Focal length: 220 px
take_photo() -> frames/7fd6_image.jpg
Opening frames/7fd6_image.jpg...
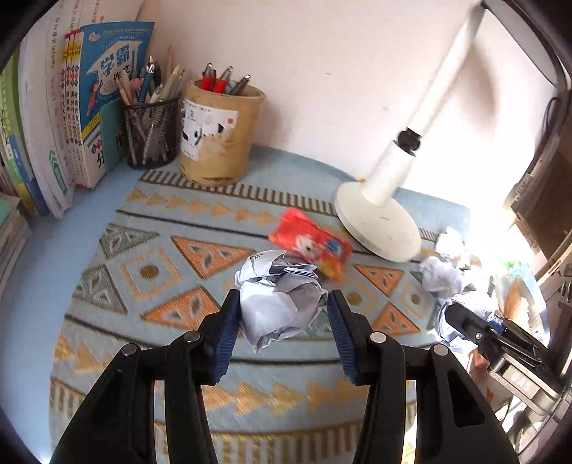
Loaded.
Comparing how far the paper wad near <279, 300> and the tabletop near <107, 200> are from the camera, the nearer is the paper wad.
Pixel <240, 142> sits 9 inches from the camera.
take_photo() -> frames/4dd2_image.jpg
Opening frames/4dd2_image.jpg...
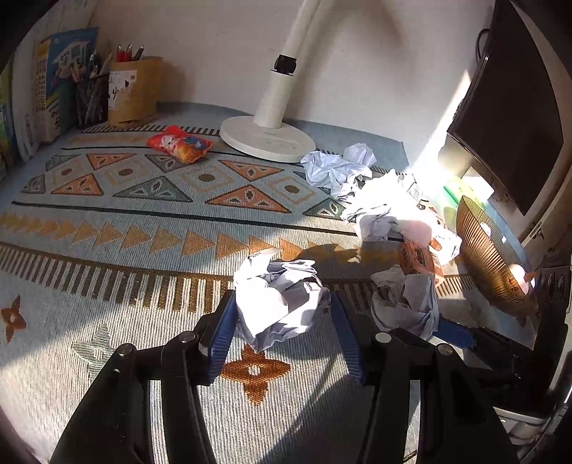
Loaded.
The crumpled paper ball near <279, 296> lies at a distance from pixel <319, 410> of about 3 inches.
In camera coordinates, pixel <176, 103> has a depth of 13 inches.
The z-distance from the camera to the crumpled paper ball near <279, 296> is 4 inches.
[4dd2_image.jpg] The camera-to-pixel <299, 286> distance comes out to 4 inches.
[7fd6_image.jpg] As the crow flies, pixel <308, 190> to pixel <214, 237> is 6 inches.
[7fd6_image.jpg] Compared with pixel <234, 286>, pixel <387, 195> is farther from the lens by 5 inches.
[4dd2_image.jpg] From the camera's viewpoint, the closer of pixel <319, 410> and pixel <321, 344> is pixel <319, 410>.
